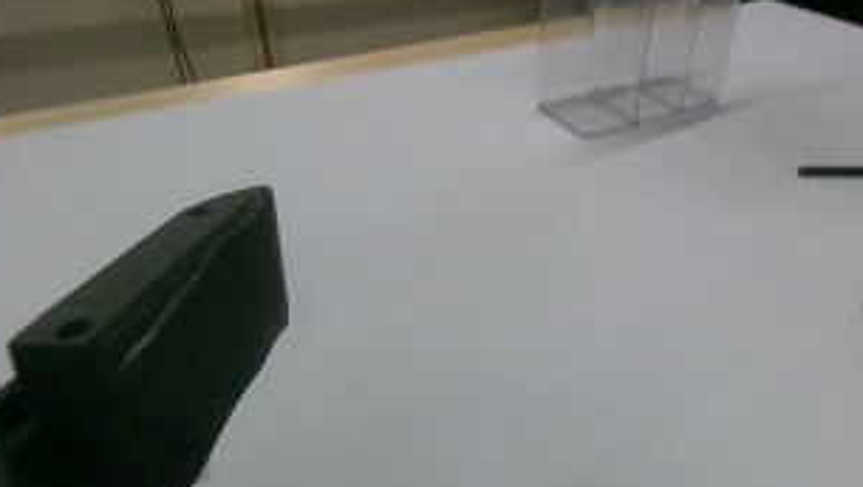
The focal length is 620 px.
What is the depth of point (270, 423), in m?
0.203
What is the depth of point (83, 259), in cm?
27.2
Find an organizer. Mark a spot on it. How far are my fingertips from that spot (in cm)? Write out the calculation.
Where the fingertips would meet: at (568, 208), depth ≈ 11.4 cm
Organizer: at (640, 38), depth ≈ 37.3 cm
Forward = object depth − fingertip depth = 37.3 − 11.4 = 25.9 cm
Right of the fingertips ≈ 6.6 cm
Down from the fingertips ≈ -8.6 cm
Straight-line distance = √(forward² + right² + down²) = √(25.9² + 6.6² + (-8.6)²) = 28.1 cm
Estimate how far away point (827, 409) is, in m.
0.216
